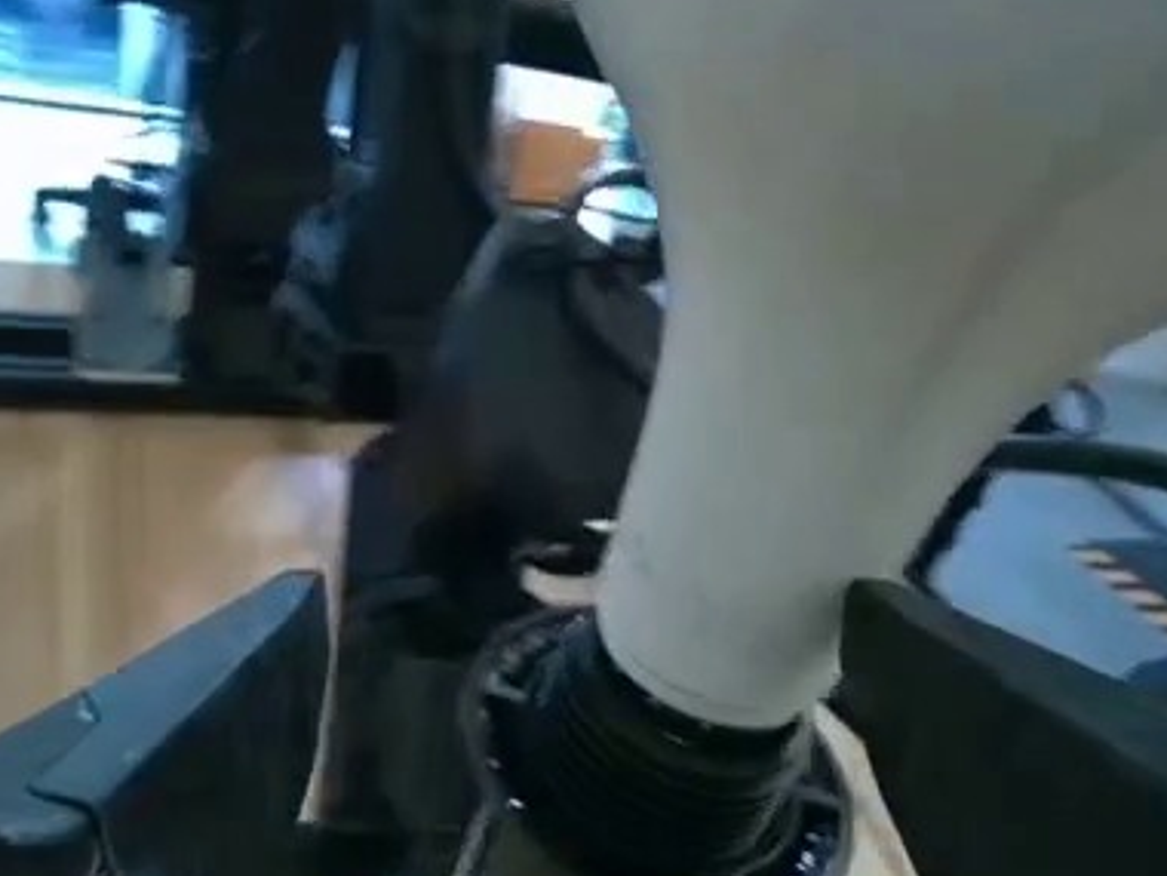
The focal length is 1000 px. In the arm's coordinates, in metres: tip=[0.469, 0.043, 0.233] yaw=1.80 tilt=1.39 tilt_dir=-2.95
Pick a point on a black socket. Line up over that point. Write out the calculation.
Black socket: pixel (661, 782)
Going straight down, the gripper lands at: (496, 839)
Error right in the image ≈ 0.017 m
Error up in the image ≈ -0.002 m
Image right, in the arm's axes = (cos(yaw), sin(yaw)) = (cos(1.80), sin(1.80)) = (-0.227, 0.974)
Image up, in the arm's axes = (-sin(yaw), cos(yaw)) = (-0.974, -0.227)
Move = error right × image right + error up × image up = 0.017 × (-0.227, 0.974) + (-0.002) × (-0.974, -0.227) = (-0.002, 0.017) m
New position = tip + move = (0.469, 0.043) + (-0.002, 0.017) = (0.467, 0.060) m
Length of the move = √((-0.002)² + 0.017²) = 0.017 m
Lined up before moving (within 0.02 m)? 0.017 < 0.02, so yes
